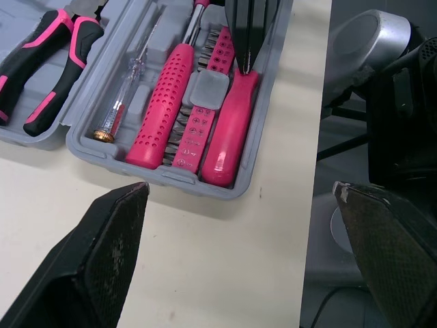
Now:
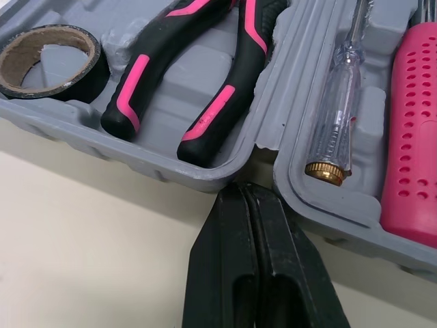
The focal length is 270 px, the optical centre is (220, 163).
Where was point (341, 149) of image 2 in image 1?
[111, 122]
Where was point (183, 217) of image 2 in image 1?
[36, 163]
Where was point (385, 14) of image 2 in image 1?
[158, 38]
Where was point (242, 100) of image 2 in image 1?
[60, 99]
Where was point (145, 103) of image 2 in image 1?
[11, 103]
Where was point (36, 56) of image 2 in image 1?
out of view
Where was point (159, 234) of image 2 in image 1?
[23, 172]
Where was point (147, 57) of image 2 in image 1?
[6, 77]
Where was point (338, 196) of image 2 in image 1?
[97, 146]
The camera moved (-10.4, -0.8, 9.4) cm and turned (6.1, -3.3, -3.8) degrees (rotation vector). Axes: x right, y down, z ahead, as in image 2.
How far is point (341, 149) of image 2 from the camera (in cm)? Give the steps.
Match in image 1: (111, 122)
Lens distortion: small
Corrected for the turn = (111, 122) rotated by (-6.1, 3.3, 3.8) degrees = (132, 145)
Shift in x = 132 - 341 = -209 px
Pixels from centre = 132 - 220 = -88 px
Depth = (focal length * move right - pixels from centre * move ahead) / shift = (270 * (-10.4) - (-88) * 9.4) / (-209) = (-2808 - (-827.2)) / (-209) = -1980.8 / (-209) = 9.5 cm
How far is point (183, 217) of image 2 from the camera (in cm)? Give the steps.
Match in image 1: (36, 163)
Lens distortion: small
Corrected for the turn = (36, 163) rotated by (-6.1, 3.3, 3.8) degrees = (57, 180)
Shift in x = 57 - 183 = -126 px
Pixels from centre = 57 - 220 = -163 px
Depth = (focal length * move right - pixels from centre * move ahead) / shift = (270 * (-10.4) - (-163) * 9.4) / (-126) = (-2808 - (-1532.2)) / (-126) = -1275.8 / (-126) = 10.1 cm
